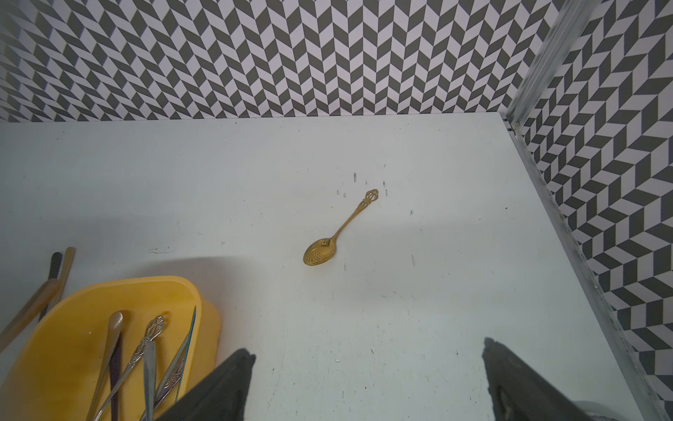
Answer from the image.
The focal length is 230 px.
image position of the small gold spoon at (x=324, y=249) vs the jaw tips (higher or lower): higher
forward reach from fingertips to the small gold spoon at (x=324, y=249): 0.223 m
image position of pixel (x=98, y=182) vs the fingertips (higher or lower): higher
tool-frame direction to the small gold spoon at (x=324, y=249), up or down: down
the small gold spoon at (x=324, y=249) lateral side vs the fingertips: left
